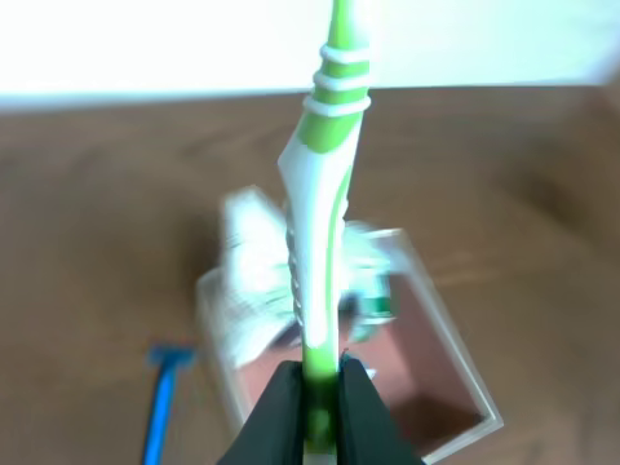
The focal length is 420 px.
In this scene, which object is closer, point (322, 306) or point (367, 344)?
point (322, 306)

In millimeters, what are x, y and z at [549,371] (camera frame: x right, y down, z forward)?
(277, 161, 481)

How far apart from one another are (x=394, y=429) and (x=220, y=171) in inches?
19.46

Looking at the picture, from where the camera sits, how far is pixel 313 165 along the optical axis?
0.069 m

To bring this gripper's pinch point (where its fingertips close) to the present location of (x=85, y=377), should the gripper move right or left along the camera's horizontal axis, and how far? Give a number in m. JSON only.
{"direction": "left", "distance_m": 0.196}

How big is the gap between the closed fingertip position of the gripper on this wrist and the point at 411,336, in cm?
33.3

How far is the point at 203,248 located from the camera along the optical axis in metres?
0.463

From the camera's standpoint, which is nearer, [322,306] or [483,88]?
[322,306]

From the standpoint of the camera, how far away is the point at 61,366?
366 millimetres

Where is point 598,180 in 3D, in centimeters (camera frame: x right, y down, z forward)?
(49.3, -8.9, 70.9)

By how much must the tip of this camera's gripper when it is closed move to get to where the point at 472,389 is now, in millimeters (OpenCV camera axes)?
(136, 97, 252)

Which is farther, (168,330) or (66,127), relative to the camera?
(66,127)

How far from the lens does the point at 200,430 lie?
1.194ft

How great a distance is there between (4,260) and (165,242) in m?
0.151

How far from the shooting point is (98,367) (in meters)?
0.373

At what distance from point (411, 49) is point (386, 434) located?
0.686 metres

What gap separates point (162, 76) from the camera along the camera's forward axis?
0.519 m

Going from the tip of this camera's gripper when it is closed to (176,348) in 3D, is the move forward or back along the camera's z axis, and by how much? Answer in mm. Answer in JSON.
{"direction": "forward", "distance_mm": 303}

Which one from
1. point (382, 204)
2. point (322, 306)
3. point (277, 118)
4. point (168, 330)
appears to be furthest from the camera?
point (277, 118)

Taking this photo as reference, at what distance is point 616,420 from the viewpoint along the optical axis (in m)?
0.465

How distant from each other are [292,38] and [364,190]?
22.2cm

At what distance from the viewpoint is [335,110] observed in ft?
0.216

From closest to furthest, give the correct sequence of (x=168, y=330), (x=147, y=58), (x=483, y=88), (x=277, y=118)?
1. (x=168, y=330)
2. (x=147, y=58)
3. (x=277, y=118)
4. (x=483, y=88)

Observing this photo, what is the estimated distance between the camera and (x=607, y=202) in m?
0.683

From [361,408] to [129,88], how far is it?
544 mm

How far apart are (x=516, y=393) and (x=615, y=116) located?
0.691 meters

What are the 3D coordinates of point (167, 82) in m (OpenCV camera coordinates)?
(-0.181, -0.191, 0.530)
